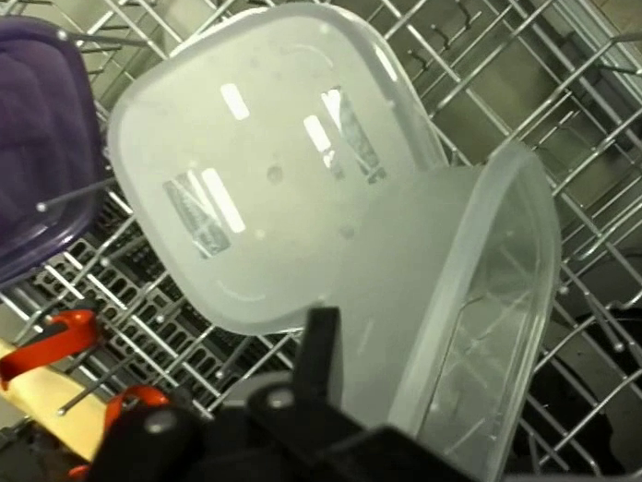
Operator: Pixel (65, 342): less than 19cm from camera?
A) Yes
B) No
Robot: B
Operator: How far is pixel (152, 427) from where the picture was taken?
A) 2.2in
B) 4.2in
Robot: B
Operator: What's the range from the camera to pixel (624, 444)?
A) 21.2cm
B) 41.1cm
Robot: B
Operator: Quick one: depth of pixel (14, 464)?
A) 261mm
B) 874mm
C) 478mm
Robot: C
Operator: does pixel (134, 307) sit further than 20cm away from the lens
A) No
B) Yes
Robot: B
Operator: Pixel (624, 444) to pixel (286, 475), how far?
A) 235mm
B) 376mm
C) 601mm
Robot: B
